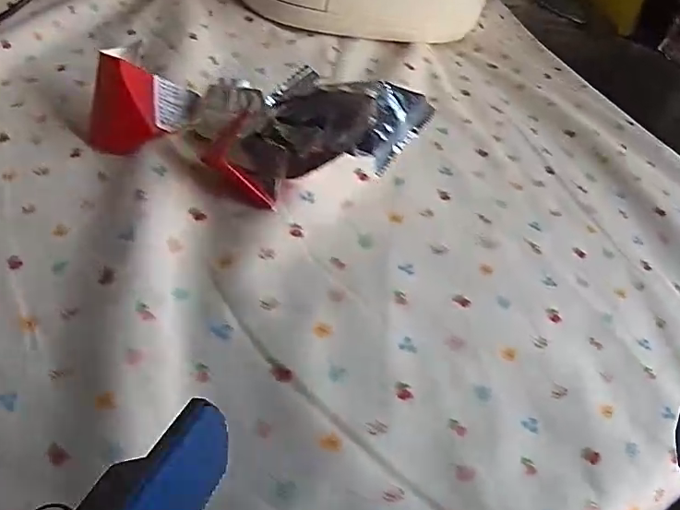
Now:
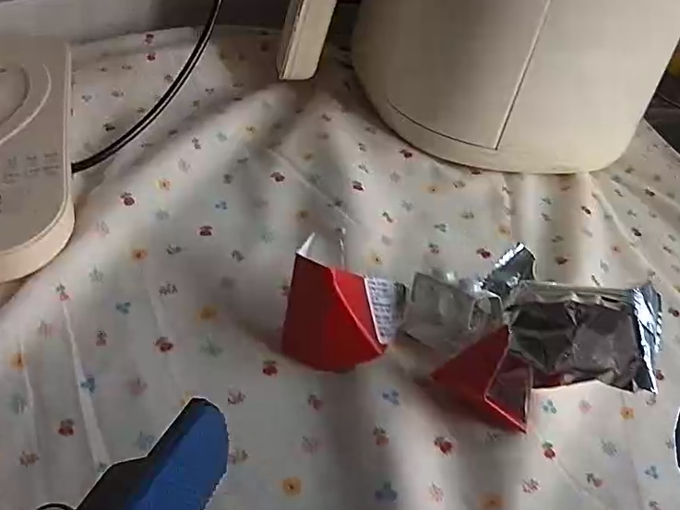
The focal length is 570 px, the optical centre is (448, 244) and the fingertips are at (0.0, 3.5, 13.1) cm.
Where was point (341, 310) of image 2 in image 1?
[128, 99]
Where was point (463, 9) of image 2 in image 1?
out of view
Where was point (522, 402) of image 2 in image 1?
[273, 181]
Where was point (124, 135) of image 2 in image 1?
[15, 3]
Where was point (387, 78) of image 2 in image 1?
out of view
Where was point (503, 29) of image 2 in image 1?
out of view
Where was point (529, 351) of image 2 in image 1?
[283, 137]
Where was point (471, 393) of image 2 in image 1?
[223, 167]
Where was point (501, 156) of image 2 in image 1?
[331, 18]
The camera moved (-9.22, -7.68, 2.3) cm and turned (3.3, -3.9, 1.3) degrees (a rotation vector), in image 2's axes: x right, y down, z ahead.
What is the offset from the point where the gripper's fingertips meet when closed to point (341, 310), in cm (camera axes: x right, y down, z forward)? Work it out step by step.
In image 1: (128, 99)
Lens distortion: too large to triangulate
Estimated depth ≈ 21.3 cm
Right of the camera = (x − centre x) × depth / focal length = (341 − 448) × 21.3 / 570 = -4.0 cm
Down from the camera = (y − centre y) × depth / focal length = (310 − 244) × 21.3 / 570 = 2.5 cm
From the fingertips = (right, down, depth) − fingertips = (-4.0, 2.5, 21.3) − (0.0, 3.5, 13.1) = (-4.0, -1.0, 8.2) cm
Between the fingers? no
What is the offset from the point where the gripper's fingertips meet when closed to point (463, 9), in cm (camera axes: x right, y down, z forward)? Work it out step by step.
In image 1: out of view, so can't triangulate
Estimated depth ≈ 29.8 cm
Right of the camera ≈ 0.8 cm
Down from the camera ≈ -13.1 cm
From the fingertips = (right, down, depth) − fingertips = (0.8, -13.1, 29.8) − (0.0, 3.5, 13.1) = (0.8, -16.6, 16.7) cm
Between the fingers? no
